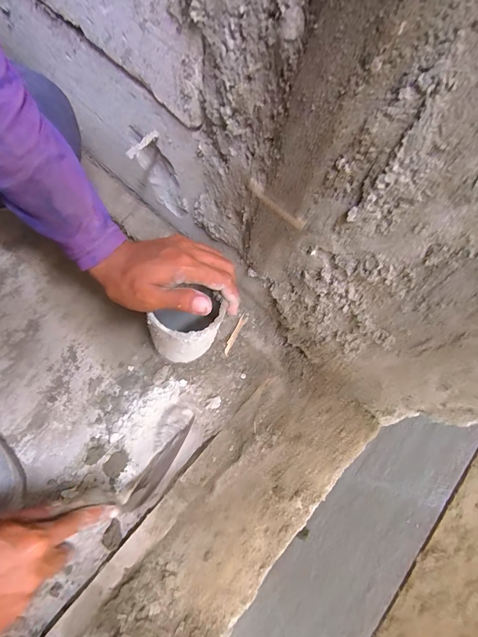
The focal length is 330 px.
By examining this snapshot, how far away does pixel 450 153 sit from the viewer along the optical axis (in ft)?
0.615

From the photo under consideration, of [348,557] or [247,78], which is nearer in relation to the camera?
[247,78]

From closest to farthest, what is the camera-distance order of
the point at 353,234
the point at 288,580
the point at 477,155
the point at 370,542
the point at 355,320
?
1. the point at 477,155
2. the point at 353,234
3. the point at 355,320
4. the point at 370,542
5. the point at 288,580

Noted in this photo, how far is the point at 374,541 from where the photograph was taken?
171.9cm

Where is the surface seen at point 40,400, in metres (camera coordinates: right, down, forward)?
(-0.297, 0.125, 0.474)

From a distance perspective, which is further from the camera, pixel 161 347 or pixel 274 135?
pixel 161 347

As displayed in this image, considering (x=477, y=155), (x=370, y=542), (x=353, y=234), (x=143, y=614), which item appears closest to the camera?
(x=477, y=155)

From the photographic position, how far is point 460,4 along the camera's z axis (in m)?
0.145

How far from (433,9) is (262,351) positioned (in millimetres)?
403

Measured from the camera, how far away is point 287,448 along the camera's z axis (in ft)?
1.563

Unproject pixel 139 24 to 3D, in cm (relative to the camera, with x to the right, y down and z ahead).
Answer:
(-8.0, -23.5, 27.5)

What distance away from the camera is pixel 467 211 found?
20.3cm

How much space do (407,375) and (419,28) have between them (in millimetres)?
297

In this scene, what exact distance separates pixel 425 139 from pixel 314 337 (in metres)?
0.272

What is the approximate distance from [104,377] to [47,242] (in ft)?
0.813

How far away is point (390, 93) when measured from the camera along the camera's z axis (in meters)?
0.183

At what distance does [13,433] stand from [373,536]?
1975 millimetres

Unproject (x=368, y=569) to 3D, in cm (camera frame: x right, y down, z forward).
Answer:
(67.6, 131.2, 163.6)

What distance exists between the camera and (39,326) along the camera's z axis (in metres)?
0.508

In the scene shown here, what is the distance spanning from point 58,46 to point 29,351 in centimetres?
39.2

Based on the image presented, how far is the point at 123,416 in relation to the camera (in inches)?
18.31

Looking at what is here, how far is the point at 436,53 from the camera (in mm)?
160

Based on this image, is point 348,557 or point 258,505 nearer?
point 258,505
